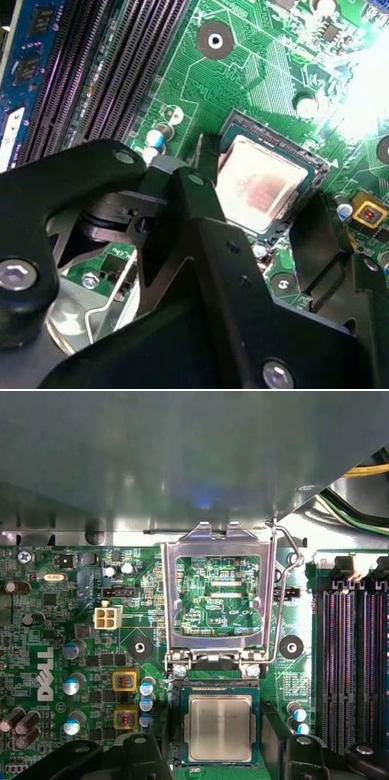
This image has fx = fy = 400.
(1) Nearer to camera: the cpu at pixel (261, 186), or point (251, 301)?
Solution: point (251, 301)
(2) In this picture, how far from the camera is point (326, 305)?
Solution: 11cm
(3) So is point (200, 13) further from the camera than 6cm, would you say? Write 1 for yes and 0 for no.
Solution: 1
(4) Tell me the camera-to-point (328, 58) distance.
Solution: 13cm
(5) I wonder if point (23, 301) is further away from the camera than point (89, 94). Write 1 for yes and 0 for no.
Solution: 0
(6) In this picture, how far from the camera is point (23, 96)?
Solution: 13cm
